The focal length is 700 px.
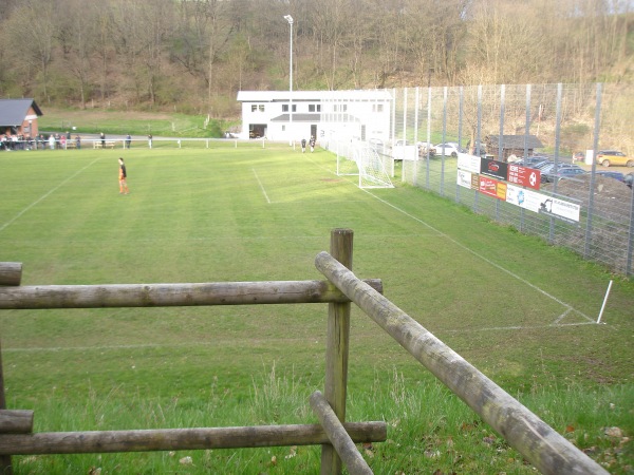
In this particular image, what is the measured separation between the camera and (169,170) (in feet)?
124

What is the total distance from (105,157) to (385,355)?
39.8 metres

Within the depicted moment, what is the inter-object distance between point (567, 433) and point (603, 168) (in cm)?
1384

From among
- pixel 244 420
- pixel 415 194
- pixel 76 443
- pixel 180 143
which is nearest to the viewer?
pixel 76 443

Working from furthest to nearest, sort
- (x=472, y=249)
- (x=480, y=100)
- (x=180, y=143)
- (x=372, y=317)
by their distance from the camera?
(x=180, y=143) > (x=480, y=100) > (x=472, y=249) > (x=372, y=317)

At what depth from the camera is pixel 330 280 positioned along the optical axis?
350 cm

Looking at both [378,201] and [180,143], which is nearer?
[378,201]

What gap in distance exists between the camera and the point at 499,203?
879 inches

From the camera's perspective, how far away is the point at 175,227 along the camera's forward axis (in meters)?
21.5

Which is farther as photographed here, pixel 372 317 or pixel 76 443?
pixel 76 443

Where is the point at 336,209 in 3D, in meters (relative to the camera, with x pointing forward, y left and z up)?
(24.64, -0.69, 0.98)

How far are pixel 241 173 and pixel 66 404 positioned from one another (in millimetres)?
30013

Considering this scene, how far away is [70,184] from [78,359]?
920 inches

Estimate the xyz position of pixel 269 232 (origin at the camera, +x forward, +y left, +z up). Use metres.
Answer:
(20.44, 1.37, 0.14)

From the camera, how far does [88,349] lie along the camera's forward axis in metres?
10.6

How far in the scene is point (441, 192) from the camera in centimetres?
2775

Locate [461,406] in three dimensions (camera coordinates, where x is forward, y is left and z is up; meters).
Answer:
(5.39, -1.11, -1.30)

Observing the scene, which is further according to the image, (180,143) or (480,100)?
(180,143)

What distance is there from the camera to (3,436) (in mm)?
3445

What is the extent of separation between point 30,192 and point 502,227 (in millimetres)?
19096

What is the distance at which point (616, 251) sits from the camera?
1633 cm

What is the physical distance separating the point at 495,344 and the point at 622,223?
23.3 ft

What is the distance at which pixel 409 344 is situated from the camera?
8.33 ft
